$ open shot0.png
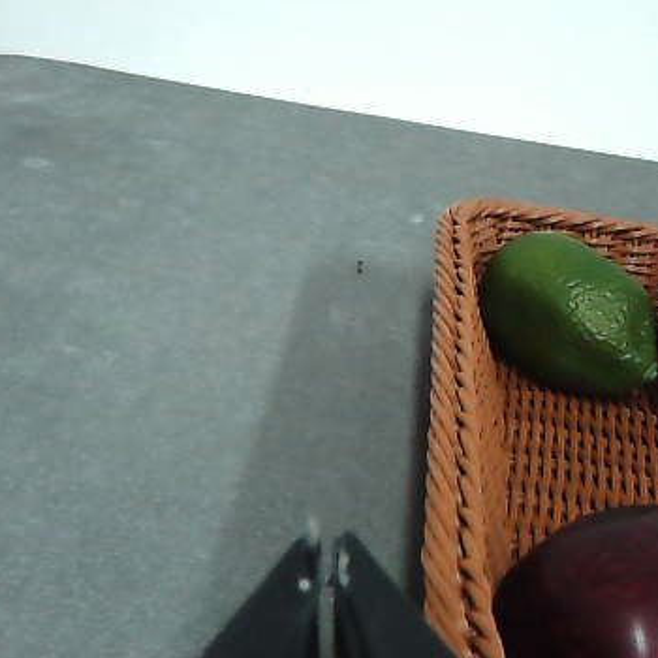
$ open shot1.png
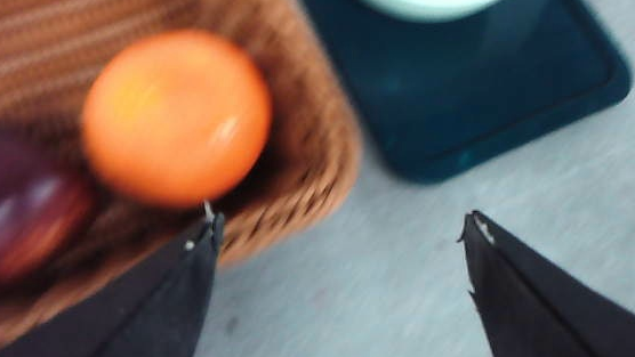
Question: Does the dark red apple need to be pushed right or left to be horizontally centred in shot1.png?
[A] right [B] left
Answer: [A] right

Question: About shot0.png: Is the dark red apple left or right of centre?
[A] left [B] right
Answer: [B] right

